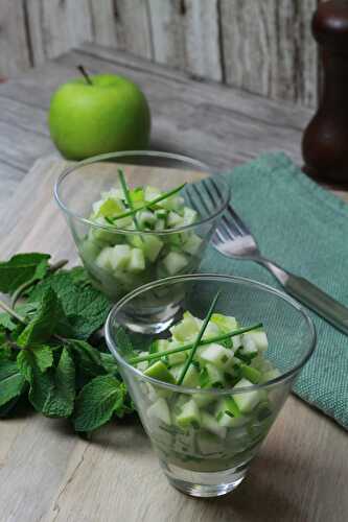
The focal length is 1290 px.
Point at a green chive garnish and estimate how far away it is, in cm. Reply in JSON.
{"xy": [191, 345], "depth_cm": 55.8}
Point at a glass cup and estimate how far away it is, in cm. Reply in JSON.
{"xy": [164, 401], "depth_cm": 54.8}
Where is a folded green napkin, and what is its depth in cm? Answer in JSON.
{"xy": [301, 252], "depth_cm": 74.3}
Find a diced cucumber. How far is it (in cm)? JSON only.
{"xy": [247, 397], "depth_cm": 53.8}
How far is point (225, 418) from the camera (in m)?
0.541
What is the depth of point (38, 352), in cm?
61.8
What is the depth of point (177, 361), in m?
0.559
